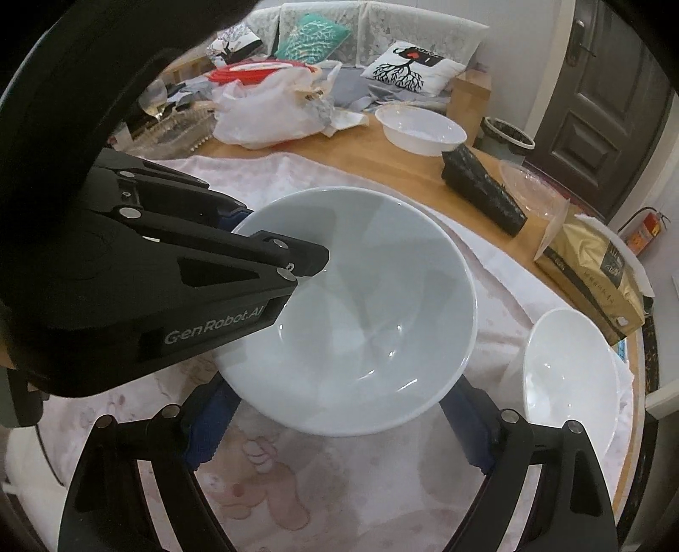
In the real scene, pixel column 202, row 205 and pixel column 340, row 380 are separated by 11.2 cm, point to point.
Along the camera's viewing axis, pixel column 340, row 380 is 12.8 cm out.
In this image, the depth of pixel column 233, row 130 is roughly 27.8 cm.
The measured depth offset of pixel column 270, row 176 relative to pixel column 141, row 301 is 23.0 cm.
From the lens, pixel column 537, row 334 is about 13.1 cm away.
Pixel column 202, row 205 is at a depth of 11.1 cm.
